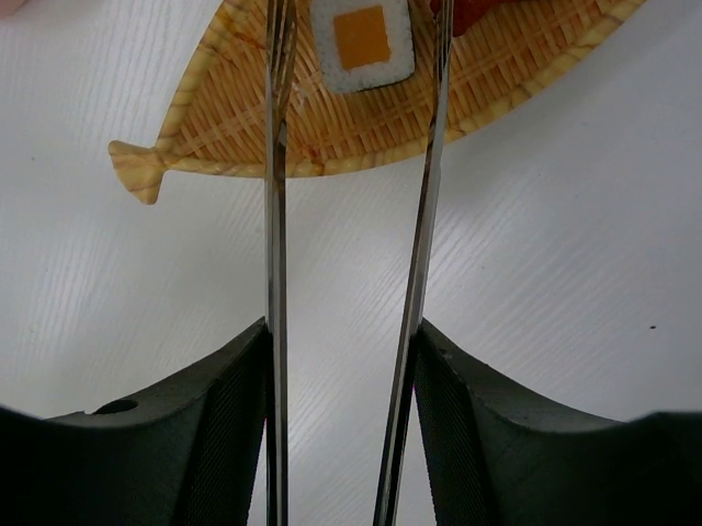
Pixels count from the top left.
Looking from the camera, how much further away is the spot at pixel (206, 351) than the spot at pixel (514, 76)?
About 12.6 centimeters

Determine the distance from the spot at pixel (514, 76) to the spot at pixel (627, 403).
About 20.0 centimeters

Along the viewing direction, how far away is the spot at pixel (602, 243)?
About 21.6 centimeters

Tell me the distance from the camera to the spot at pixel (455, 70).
About 19.0 centimeters

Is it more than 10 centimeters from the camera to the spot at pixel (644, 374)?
Yes

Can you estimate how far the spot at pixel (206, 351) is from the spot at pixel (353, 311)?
About 11.4 centimeters

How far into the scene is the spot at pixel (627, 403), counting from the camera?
About 24.9 centimeters

